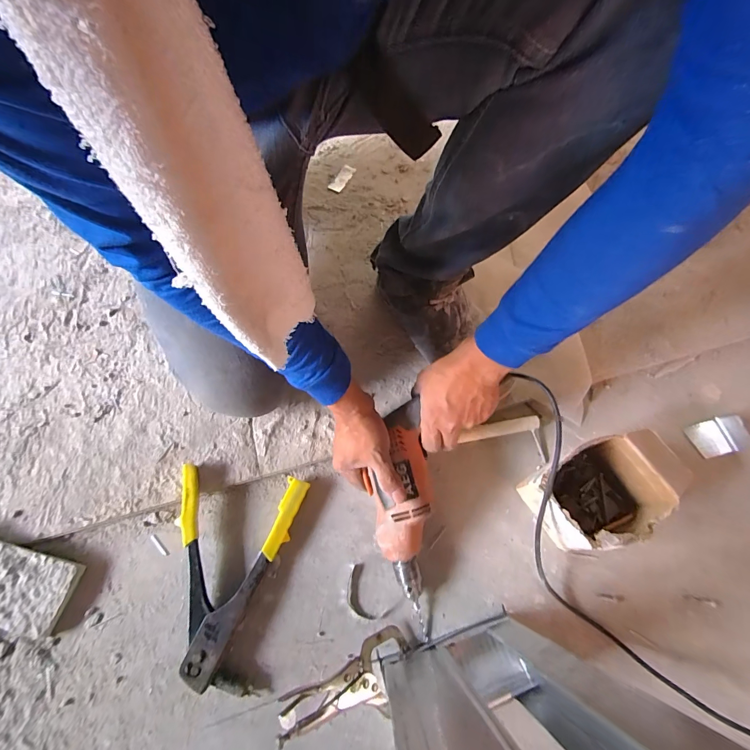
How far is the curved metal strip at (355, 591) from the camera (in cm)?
46.8
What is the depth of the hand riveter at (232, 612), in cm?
46.1
